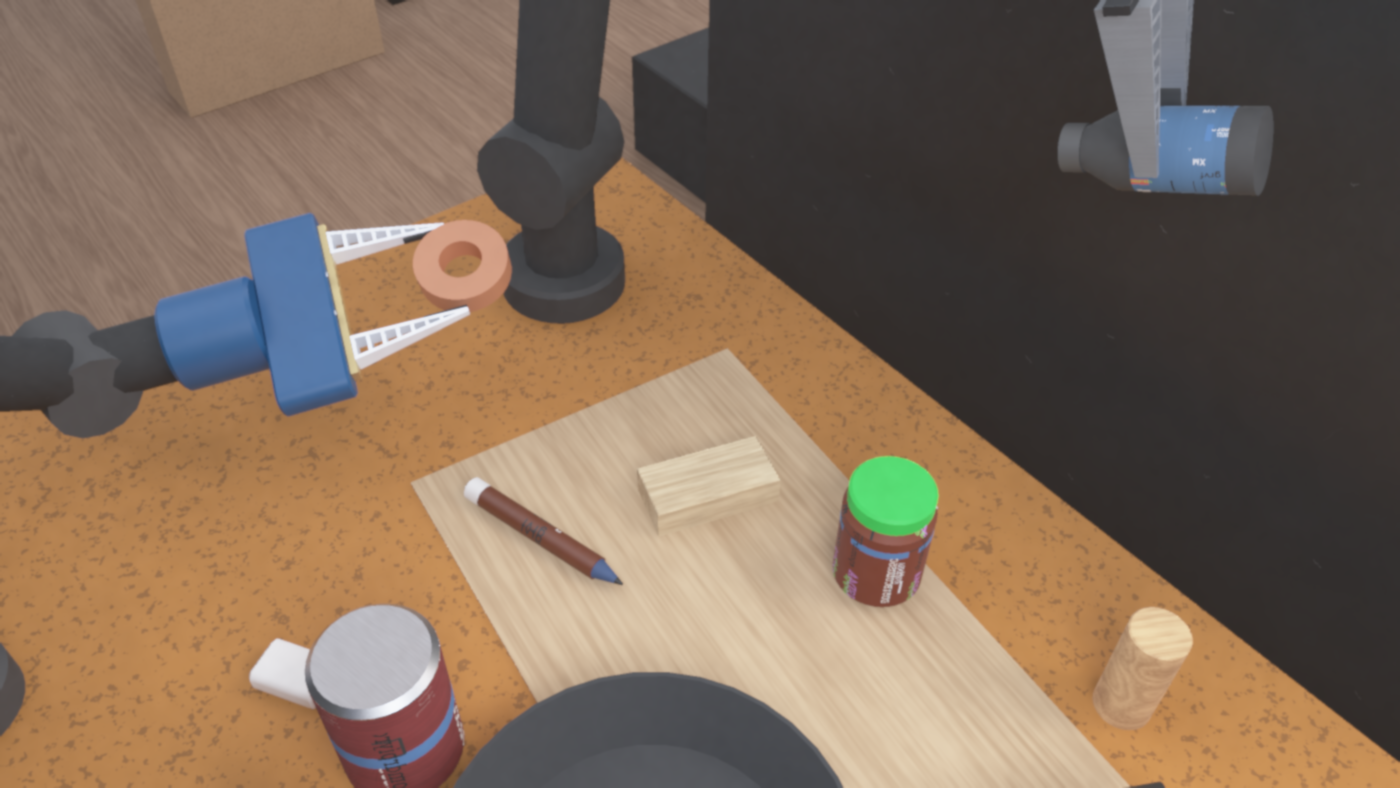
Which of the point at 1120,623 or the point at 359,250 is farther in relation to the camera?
the point at 359,250

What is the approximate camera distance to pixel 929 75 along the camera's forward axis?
980 millimetres

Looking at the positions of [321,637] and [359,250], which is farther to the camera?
[359,250]

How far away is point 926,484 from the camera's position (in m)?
0.744

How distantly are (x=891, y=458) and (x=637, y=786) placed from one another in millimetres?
263

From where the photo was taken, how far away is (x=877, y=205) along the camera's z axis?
111.2 centimetres

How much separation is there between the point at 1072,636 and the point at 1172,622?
0.101 m

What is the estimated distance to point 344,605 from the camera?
79.0 cm

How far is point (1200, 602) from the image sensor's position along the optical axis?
3.287 feet

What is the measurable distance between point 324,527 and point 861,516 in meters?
0.391

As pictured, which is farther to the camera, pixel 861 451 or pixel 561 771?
pixel 861 451

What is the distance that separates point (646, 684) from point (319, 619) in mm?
241

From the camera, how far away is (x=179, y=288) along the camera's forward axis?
209.7 cm

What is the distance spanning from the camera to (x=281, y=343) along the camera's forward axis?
811mm

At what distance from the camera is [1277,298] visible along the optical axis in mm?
808

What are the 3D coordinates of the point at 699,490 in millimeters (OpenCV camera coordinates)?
(0, 70, 828)

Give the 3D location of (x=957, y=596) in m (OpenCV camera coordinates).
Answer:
(0.180, 0.141, 0.801)

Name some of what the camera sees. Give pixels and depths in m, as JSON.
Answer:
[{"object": "jar", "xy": [885, 531], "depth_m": 0.729}, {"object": "bottle", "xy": [1184, 150], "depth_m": 0.657}]
